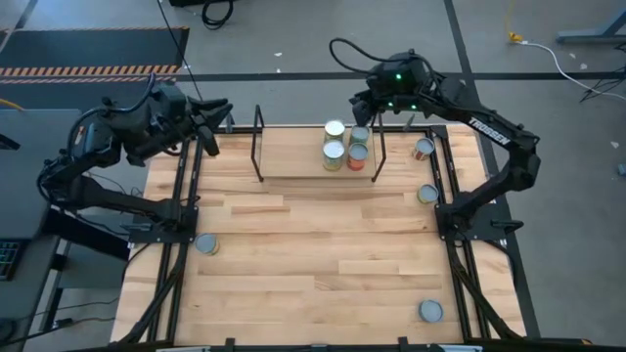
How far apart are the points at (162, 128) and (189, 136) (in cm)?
5.3
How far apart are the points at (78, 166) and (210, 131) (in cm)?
27.8
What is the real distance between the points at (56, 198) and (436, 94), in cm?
83.0
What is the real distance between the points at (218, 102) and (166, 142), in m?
0.135
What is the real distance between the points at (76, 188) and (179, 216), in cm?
27.6
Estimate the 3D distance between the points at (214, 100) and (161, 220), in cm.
43.7
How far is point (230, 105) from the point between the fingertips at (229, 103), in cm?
1.5
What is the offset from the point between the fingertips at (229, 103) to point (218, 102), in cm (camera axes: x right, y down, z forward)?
-2.1, -0.1, -0.6
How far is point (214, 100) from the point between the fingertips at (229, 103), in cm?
3.0
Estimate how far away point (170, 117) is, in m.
0.561
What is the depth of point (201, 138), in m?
0.559
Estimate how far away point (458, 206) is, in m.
0.902
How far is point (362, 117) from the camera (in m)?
0.718
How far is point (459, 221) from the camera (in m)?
0.929
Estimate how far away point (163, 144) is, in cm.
58.1
